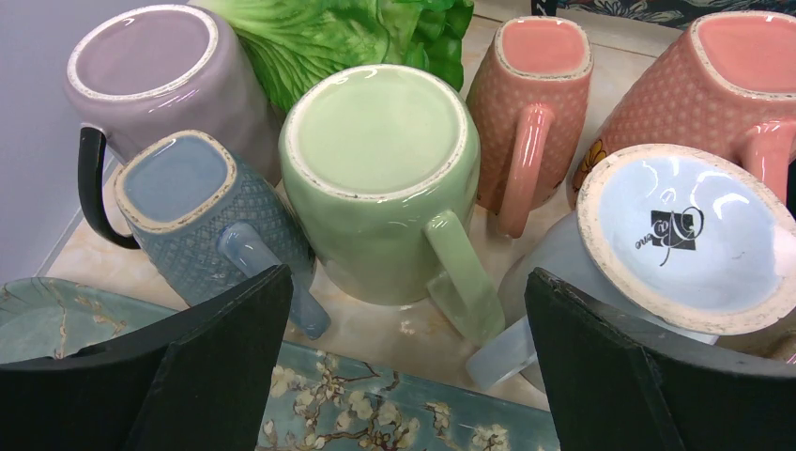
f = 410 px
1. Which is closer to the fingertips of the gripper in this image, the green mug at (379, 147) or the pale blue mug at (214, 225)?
The green mug.
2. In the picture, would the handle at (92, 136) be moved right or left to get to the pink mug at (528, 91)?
Right.
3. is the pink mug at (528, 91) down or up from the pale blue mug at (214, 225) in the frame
Up.
